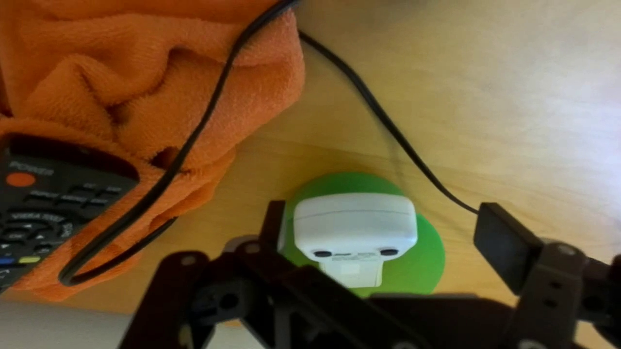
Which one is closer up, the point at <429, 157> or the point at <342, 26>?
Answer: the point at <342, 26>
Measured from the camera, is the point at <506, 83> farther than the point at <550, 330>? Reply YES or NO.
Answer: YES
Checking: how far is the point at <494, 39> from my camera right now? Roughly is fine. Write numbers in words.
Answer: twenty centimetres
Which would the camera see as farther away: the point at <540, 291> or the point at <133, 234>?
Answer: the point at <133, 234>
